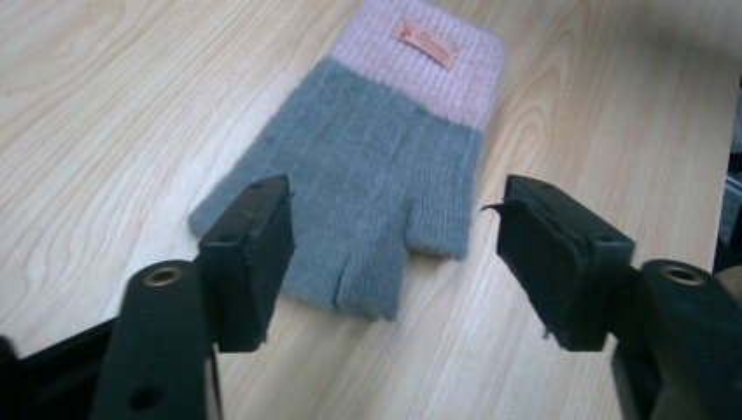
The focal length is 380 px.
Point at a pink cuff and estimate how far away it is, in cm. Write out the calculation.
Position in the image: (454, 90)
Opposite edges: (350, 20), (494, 88)
Span in pixels = sqrt((494 - 350)^2 + (88 - 20)^2) = 159 px
Real span ≈ 7.6 cm
Distance from the camera = focal length * real span / span in pixels = 380 * 7.6 / 159 = 18.2 cm
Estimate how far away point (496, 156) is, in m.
0.207
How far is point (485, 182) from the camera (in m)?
0.199
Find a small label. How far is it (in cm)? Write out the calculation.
Position in the image: (410, 34)
Opposite edges: (398, 26), (454, 59)
Span in pixels = sqrt((454 - 398)^2 + (59 - 26)^2) = 65 px
Real span ≈ 3.1 cm
Distance from the camera = focal length * real span / span in pixels = 380 * 3.1 / 65 = 18.1 cm
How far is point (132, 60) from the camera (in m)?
0.202
